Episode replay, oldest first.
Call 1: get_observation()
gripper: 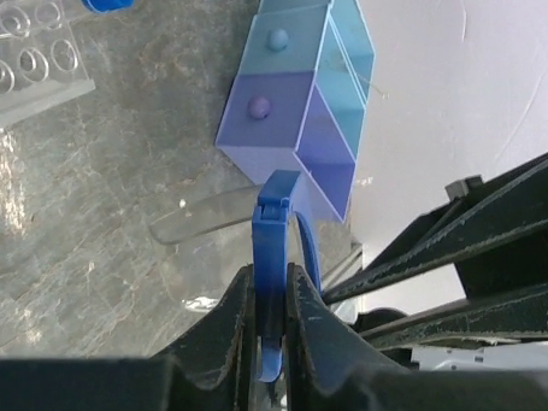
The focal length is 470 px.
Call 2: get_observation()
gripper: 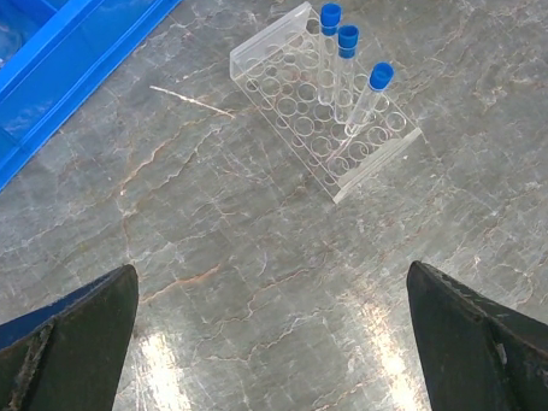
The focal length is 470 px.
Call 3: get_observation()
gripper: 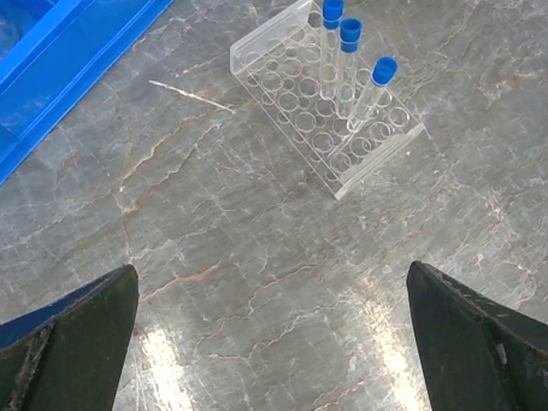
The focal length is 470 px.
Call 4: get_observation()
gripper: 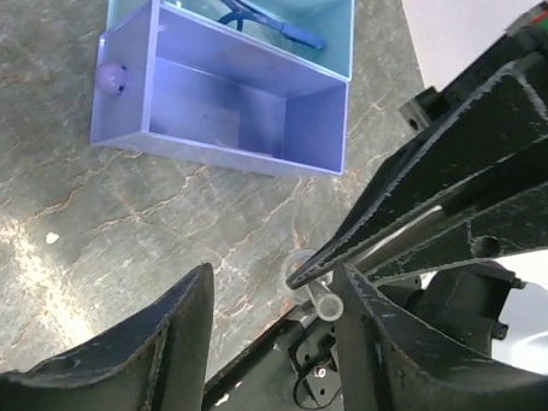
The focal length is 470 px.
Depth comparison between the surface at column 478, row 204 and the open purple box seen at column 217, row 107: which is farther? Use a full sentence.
In this photo, of the surface at column 478, row 204 and the open purple box seen at column 217, row 107, the more distant one is the open purple box seen at column 217, row 107.
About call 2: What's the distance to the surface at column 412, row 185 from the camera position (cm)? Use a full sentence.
The surface at column 412, row 185 lies at roughly 37.0 cm from the camera.
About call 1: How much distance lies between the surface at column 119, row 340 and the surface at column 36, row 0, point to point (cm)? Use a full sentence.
Measured point to point, the surface at column 119, row 340 and the surface at column 36, row 0 are 20.5 cm apart.
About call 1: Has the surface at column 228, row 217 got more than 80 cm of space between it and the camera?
No.
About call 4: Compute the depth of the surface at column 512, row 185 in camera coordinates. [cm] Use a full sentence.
The surface at column 512, row 185 has a depth from the camera of 14.6 cm.
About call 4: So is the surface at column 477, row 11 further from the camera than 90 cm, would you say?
No.
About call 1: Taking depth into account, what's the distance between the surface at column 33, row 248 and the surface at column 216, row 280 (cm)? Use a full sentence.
The distance separating the surface at column 33, row 248 and the surface at column 216, row 280 is roughly 18.7 cm.
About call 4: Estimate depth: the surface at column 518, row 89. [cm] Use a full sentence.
The distance between the lens and the surface at column 518, row 89 is 12.7 cm.
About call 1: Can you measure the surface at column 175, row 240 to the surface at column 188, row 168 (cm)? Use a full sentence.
The 3D distance between the surface at column 175, row 240 and the surface at column 188, row 168 comes to 5.8 cm.
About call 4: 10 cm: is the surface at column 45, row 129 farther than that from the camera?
Yes.
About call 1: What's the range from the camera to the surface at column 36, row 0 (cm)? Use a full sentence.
Looking through the camera, the surface at column 36, row 0 is about 21.2 cm away.
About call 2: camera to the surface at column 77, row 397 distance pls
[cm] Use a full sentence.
The surface at column 77, row 397 has a depth from the camera of 10.4 cm.
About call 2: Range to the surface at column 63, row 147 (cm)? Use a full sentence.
The camera sees the surface at column 63, row 147 at a depth of 35.2 cm.
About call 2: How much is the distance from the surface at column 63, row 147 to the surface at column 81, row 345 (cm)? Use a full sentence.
The segment joining the surface at column 63, row 147 and the surface at column 81, row 345 has a length of 28.1 cm.
